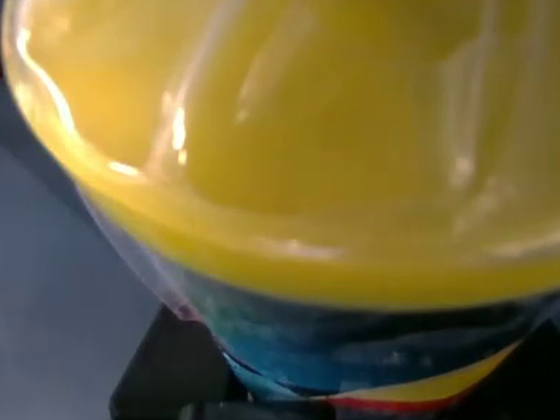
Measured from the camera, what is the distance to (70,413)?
0.766ft

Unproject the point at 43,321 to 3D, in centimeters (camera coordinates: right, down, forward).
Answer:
(-13.1, 6.2, 26.4)

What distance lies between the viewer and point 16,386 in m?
0.24

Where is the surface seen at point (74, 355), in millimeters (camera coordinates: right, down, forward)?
(-108, 77, 252)

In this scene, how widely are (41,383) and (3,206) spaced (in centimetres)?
13.2

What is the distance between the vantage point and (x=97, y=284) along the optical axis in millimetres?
276

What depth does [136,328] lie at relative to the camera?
25.8cm

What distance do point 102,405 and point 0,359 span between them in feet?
0.21

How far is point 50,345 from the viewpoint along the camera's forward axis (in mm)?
256

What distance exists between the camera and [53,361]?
250 millimetres

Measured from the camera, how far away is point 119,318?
262 mm

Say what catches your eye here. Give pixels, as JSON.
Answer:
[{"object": "held can", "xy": [383, 128]}]

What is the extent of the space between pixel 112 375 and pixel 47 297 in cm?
6.6

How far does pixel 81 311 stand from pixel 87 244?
0.148ft

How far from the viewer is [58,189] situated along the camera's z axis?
1.057 ft
